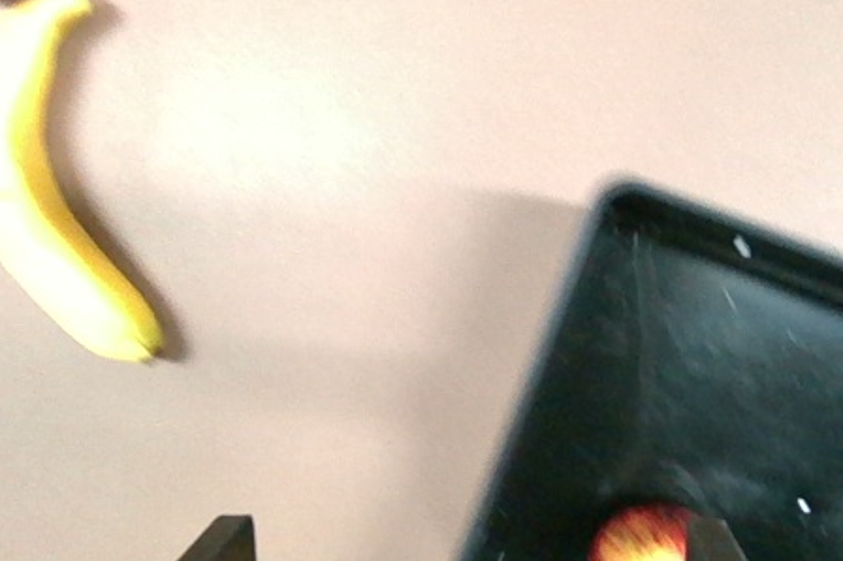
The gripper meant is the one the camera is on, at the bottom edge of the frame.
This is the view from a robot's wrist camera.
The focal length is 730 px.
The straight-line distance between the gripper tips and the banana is 13.9 inches.
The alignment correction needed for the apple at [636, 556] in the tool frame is 2.5 inches right and 2.9 inches down.
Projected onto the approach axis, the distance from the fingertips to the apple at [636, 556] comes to 6.1 inches.
